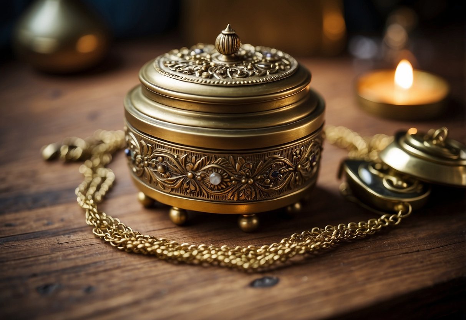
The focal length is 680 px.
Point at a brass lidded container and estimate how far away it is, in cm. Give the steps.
Pixel: (223, 129)
Opposite edges: (126, 129), (321, 129)
Apparent size = 321 - 126 = 195 px
Physical size ≈ 8.5 cm
Distance = focal length * physical size / apparent size = 680 * 8.5 / 195 = 29.6 cm
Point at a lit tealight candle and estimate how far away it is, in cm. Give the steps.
Pixel: (402, 93)
Opposite edges: (356, 89), (446, 95)
Apparent size = sqrt((446 - 356)^2 + (95 - 89)^2) = 90 px
Physical size ≈ 6.0 cm
Distance = focal length * physical size / apparent size = 680 * 6.0 / 90 = 45.3 cm
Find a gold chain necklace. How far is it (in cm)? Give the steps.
Pixel: (204, 252)
Opposite edges: (42, 154), (400, 221)
Apparent size = sqrt((400 - 42)^2 + (221 - 154)^2) = 364 px
Physical size ≈ 16.5 cm
Distance = focal length * physical size / apparent size = 680 * 16.5 / 364 = 30.8 cm
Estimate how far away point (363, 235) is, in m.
0.307
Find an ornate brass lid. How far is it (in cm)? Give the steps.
Pixel: (225, 97)
Opposite edges: (127, 94), (323, 100)
Apparent size = sqrt((323 - 127)^2 + (100 - 94)^2) = 196 px
Physical size ≈ 8.4 cm
Distance = focal length * physical size / apparent size = 680 * 8.4 / 196 = 29.1 cm
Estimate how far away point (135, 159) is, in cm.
30.9
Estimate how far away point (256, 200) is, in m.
0.298
